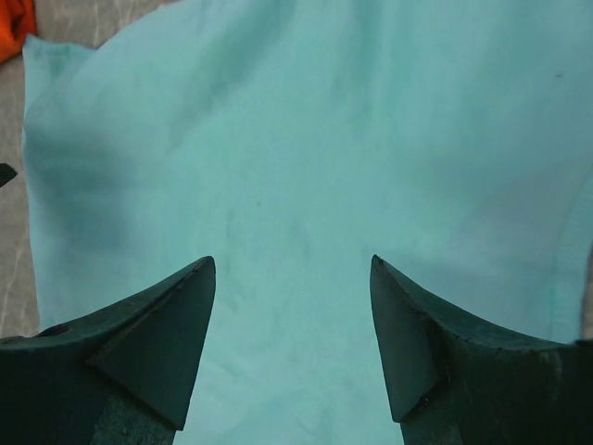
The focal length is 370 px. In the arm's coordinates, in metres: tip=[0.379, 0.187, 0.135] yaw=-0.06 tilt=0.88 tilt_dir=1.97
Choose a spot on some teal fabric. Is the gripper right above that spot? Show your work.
Teal fabric: pixel (287, 139)
Going straight down, the gripper lands at: (379, 230)
Gap right in the image ≈ -0.071 m
Gap up in the image ≈ 0.065 m
Image right, in the arm's axes = (cos(yaw), sin(yaw)) = (cos(-0.06), sin(-0.06)) = (0.998, -0.060)
Image up, in the arm's axes = (-sin(yaw), cos(yaw)) = (0.060, 0.998)
Move = gap right * image right + gap up * image up = -0.071 * (0.998, -0.060) + 0.065 * (0.060, 0.998) = (-0.067, 0.069) m
Goal = tip + move = (0.379, 0.187) + (-0.067, 0.069) = (0.312, 0.256) m
Length of the move = sqrt((-0.067)^2 + 0.069^2) = 0.096 m
Lined up (within 0.02 m)? 0.096 >= 0.02, so no
